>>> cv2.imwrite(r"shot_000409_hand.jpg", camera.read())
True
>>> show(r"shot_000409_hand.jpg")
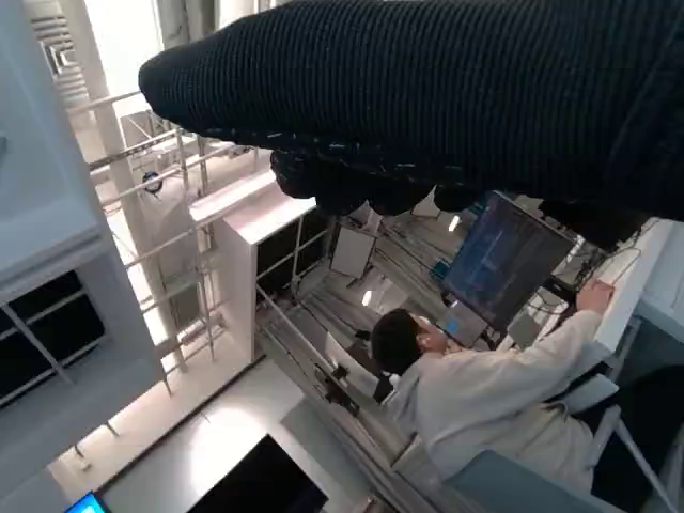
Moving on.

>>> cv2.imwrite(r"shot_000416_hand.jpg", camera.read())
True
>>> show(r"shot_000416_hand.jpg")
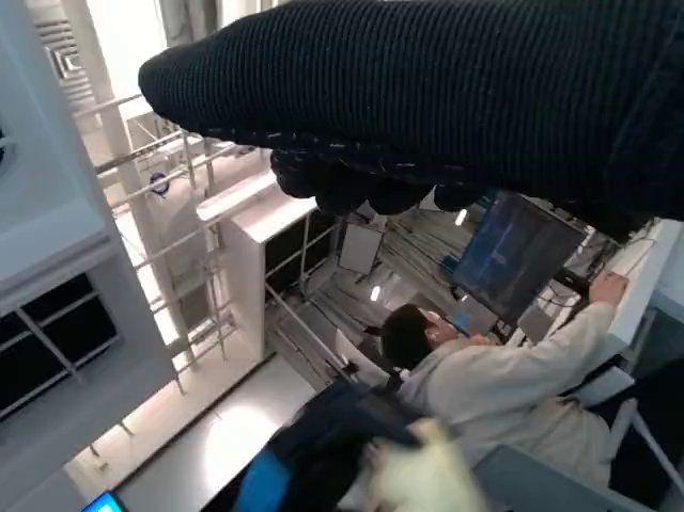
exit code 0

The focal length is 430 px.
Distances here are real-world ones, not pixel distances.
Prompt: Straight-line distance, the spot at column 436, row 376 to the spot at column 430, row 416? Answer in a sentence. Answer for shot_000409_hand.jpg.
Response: It comes to 3.9 inches.

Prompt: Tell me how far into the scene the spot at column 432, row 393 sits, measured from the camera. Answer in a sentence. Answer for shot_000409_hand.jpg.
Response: It's about 42.2 inches away.

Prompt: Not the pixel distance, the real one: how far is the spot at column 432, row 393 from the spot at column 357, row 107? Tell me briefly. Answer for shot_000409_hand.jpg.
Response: Just about 43.2 inches.

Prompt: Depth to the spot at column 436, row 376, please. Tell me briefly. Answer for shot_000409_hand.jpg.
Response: 42.5 inches or so.

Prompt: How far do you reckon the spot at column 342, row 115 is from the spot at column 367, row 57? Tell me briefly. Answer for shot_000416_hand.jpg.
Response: Estimated: 0.4 inches.

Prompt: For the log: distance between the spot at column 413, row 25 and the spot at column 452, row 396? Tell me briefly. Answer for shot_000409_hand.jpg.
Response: Best guess: 42.7 inches.

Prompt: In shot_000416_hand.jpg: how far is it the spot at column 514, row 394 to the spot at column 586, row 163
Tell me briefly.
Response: Roughly 39.9 inches.

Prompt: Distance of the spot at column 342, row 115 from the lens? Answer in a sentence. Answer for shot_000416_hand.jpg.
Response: It's 2.7 inches away.

